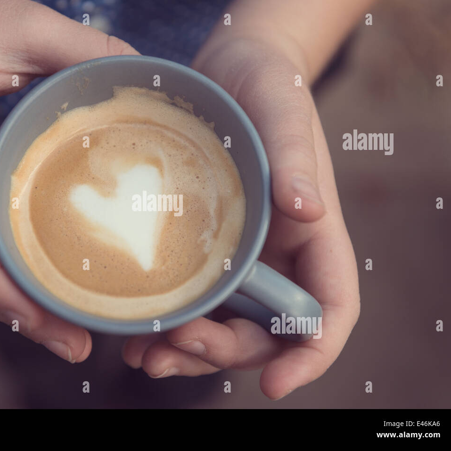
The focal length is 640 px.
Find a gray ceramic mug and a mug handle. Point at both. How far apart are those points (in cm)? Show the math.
Gray ceramic mug: at (243, 151), depth ≈ 20.6 cm
Mug handle: at (274, 301), depth ≈ 19.1 cm
Gap in the image plane ≈ 4.7 cm
Depth gap = 20.6 − 19.1 = 1.5 cm
Total distance = √(gap in the image plane² + depth gap²) = √(4.7² + 1.5²) = 4.9 cm
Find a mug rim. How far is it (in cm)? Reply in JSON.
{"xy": [83, 315], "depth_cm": 18.2}
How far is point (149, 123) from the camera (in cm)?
22.6
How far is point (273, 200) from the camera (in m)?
0.199
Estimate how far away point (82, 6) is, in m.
0.258
